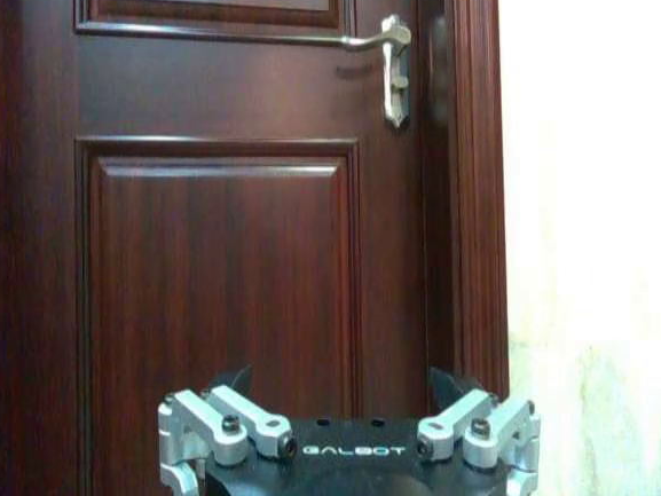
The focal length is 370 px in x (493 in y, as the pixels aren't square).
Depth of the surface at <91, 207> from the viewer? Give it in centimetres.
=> 56.6 centimetres
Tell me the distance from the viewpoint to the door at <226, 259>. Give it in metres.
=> 0.600 metres
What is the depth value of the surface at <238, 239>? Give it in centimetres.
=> 60.4 centimetres
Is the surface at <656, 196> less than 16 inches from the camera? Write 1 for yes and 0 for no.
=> 0
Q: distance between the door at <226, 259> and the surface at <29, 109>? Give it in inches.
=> 13.2 inches
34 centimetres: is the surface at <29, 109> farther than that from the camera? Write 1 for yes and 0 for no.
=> 1
